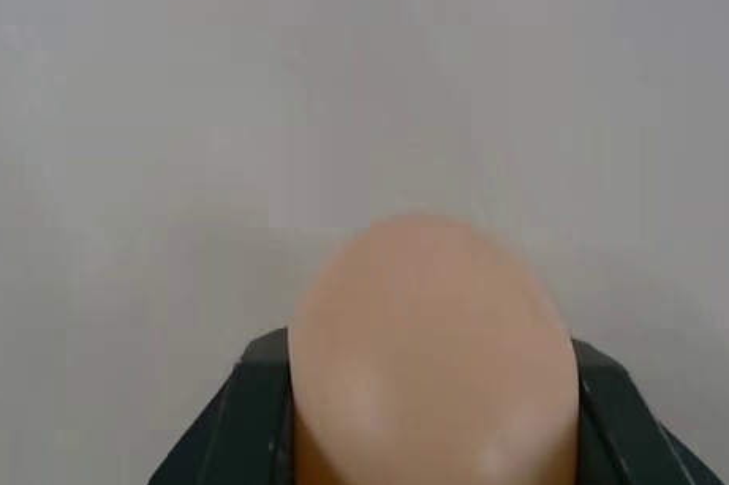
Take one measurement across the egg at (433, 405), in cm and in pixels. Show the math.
Physical size ≈ 3.2 cm
Edge pixels: (296, 413), (578, 398)
Size in pixels = √((578 − 296)² + (413 − 398)²) = 282 px
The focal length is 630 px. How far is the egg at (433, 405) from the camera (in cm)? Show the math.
Distance from the camera = focal length × physical size / size in pixels = 630 × 3.2 / 282 = 7.1 cm
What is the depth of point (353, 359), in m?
0.070
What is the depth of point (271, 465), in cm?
6.2
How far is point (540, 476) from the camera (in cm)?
6.7
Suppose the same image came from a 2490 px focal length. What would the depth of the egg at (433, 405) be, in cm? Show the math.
Distance from the camera = focal length × physical size / size in pixels = 2490 × 3.2 / 282 = 28.3 cm
